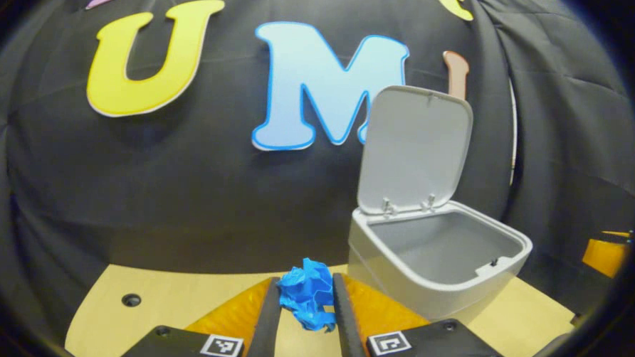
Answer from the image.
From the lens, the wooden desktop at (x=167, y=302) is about 14 in away.
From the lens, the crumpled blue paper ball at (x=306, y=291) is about 5 in away.
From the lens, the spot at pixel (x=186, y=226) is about 17 in away.
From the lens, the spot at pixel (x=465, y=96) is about 25 in away.
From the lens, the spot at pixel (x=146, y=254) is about 17 in away.
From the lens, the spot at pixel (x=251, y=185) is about 18 in away.
